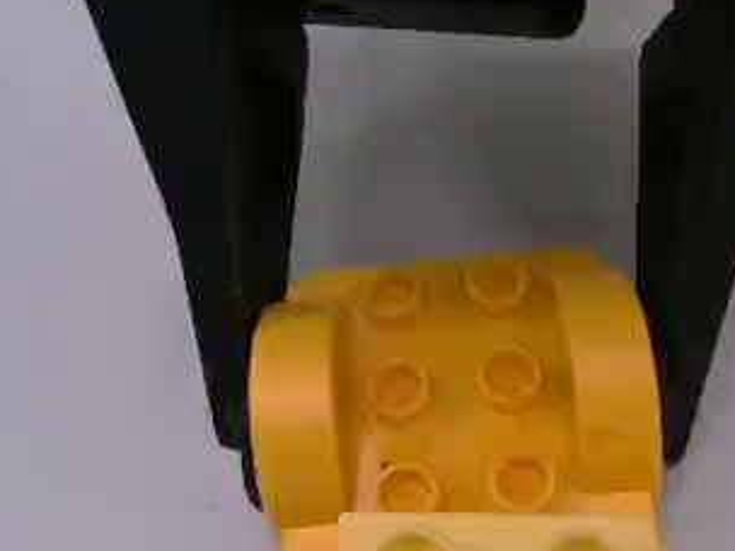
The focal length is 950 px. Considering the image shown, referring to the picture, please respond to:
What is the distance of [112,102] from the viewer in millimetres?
214

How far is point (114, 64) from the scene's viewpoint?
4.87 inches

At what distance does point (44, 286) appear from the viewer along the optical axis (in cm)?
18.9

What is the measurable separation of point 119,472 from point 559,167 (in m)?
0.099

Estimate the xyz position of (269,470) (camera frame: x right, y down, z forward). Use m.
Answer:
(-0.012, 0.025, 0.125)

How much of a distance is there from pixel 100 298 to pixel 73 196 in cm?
2.7

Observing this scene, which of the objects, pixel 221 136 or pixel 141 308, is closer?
pixel 221 136

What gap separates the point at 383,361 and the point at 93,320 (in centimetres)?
7.5

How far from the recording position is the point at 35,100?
0.218 meters

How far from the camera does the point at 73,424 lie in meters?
0.171

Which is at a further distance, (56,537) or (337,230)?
(337,230)

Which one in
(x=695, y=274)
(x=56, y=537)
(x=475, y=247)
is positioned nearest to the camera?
(x=695, y=274)

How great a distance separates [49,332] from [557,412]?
0.102 m

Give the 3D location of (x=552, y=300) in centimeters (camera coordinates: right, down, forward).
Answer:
(2.6, 0.3, 12.9)

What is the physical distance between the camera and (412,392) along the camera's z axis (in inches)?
5.01

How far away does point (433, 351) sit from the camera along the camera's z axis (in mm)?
130

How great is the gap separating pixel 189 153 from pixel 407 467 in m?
0.050

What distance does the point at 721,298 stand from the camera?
0.127 metres

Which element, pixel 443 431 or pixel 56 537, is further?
pixel 56 537

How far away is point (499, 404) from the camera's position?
124 millimetres

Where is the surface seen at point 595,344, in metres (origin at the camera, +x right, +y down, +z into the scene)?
(0.030, 0.009, 0.120)

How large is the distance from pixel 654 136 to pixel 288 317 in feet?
0.201

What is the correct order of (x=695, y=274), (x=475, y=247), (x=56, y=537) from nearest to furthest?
(x=695, y=274)
(x=56, y=537)
(x=475, y=247)
